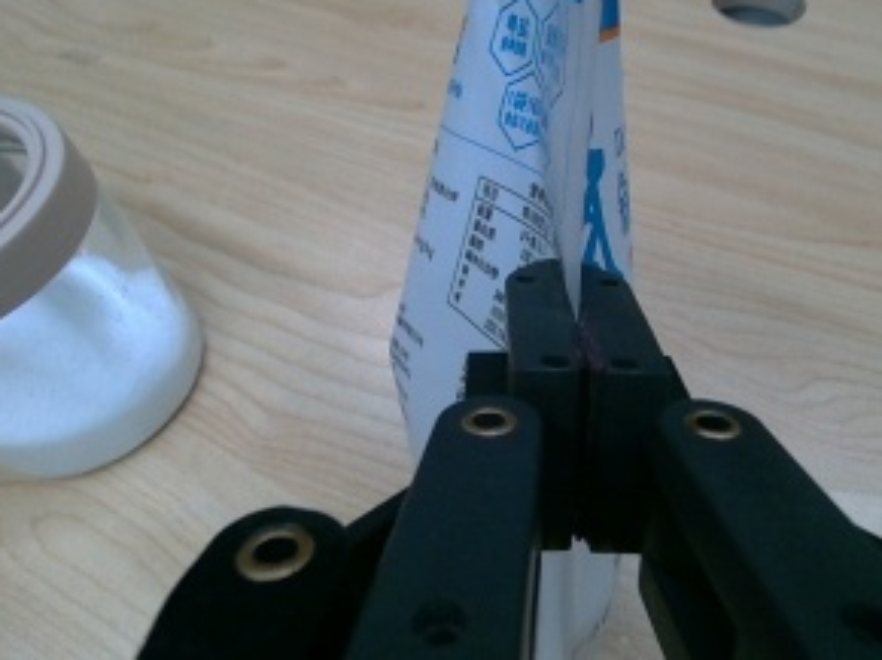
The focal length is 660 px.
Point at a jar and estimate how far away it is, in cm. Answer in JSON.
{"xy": [34, 342], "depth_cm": 17.0}
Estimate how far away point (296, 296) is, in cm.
25.4
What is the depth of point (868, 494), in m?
0.201
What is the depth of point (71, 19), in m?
0.378
